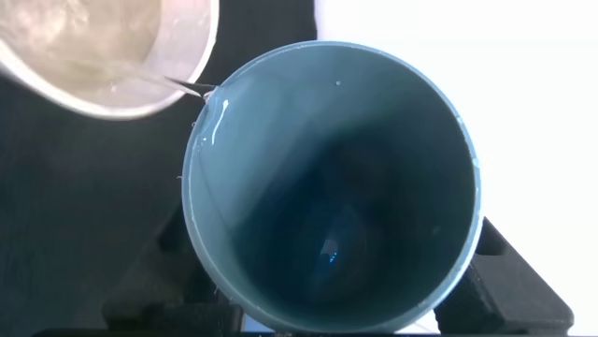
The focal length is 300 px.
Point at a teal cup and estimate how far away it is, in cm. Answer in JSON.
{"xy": [332, 187], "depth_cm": 13.3}
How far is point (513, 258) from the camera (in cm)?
7.7
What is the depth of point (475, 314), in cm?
7.1
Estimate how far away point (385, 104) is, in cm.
9.4
